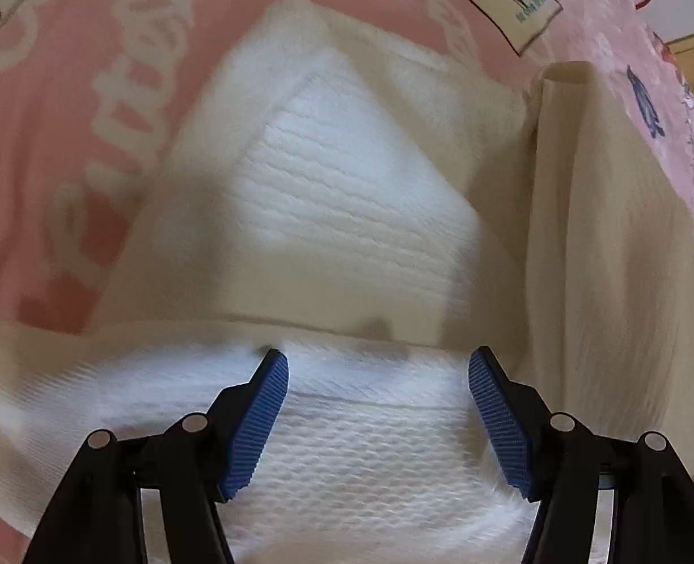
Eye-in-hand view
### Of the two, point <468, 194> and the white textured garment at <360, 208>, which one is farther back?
My answer is point <468, 194>.

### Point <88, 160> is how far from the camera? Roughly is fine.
Looks like 11 centimetres.

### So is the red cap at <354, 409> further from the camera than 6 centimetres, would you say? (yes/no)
I can't spot any red cap.

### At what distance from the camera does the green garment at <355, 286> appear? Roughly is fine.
I don't see a green garment.

